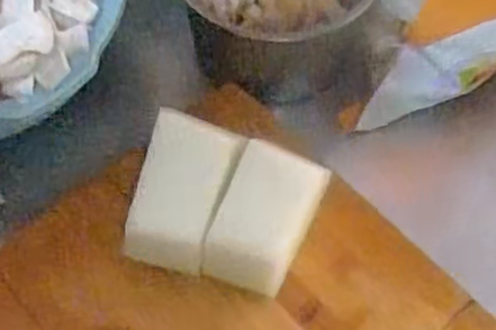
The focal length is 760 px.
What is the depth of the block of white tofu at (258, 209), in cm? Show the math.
Edges: (292, 152), (232, 286)
True size ≈ 8.6 cm
Size in pixels = √((292 − 232)² + (286 − 152)²) = 147 px
Depth = focal length × true size / size in pixels = 760 × 8.6 / 147 = 44.5 cm
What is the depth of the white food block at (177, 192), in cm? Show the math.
Edges: (203, 120), (151, 266)
True size ≈ 9.2 cm
Size in pixels = √((203 − 151)² + (266 − 120)²) = 155 px
Depth = focal length × true size / size in pixels = 760 × 9.2 / 155 = 45.1 cm
